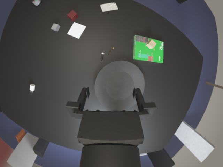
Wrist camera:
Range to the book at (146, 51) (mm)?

405 millimetres

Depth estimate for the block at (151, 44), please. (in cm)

37 centimetres

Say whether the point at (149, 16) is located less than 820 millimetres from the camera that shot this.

yep

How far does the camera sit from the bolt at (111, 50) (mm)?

395 millimetres

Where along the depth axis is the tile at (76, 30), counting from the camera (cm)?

35 centimetres

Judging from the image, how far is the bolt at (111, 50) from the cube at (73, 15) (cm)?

26 centimetres

